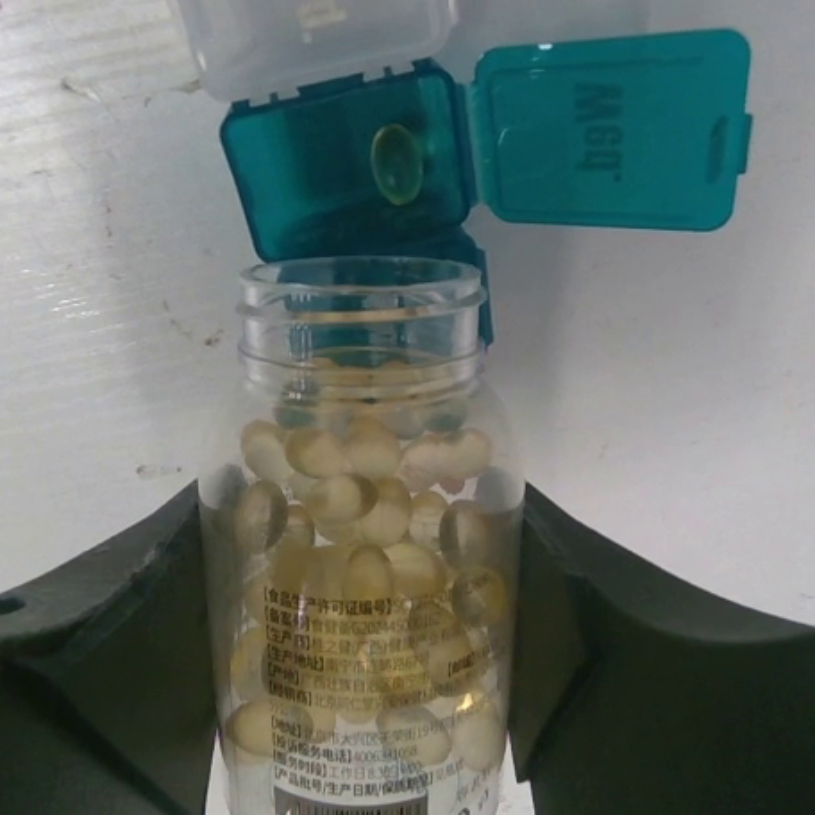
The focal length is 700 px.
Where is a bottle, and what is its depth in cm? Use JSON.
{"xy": [361, 488], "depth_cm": 9.4}
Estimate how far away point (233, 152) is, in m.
0.113
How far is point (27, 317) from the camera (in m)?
0.149
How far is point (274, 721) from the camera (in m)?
0.098
